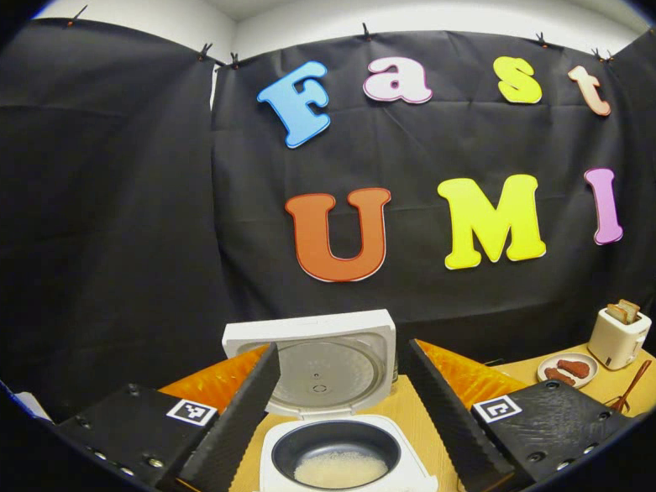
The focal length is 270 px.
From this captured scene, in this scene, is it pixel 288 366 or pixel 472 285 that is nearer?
pixel 288 366

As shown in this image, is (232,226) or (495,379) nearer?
(495,379)

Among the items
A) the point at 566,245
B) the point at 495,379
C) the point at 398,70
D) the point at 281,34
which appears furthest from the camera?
the point at 281,34

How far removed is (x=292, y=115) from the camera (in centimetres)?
77.6

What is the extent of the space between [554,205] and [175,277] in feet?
3.787

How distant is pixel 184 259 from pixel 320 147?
55.9 centimetres

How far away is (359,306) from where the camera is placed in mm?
747

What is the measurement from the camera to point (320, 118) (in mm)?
761

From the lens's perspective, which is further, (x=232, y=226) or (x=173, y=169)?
(x=232, y=226)

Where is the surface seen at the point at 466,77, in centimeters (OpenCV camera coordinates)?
(44.7, -62.2, 62.4)

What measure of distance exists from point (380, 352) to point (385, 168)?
0.582 meters

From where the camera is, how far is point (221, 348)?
758 millimetres

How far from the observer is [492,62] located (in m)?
0.592

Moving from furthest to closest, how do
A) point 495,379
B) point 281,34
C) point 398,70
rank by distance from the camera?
point 281,34, point 398,70, point 495,379

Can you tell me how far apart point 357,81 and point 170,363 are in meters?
1.157

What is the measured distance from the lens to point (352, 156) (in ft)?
2.458

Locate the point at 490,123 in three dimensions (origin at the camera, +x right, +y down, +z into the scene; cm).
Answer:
(48.6, -41.1, 61.7)

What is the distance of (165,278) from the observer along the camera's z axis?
25.73 inches

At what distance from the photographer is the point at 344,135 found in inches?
29.50

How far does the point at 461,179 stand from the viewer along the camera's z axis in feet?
2.173

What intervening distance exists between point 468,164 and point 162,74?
1.026 m

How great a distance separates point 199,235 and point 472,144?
2.851 ft

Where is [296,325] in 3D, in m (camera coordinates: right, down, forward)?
(-0.038, 0.108, 0.307)
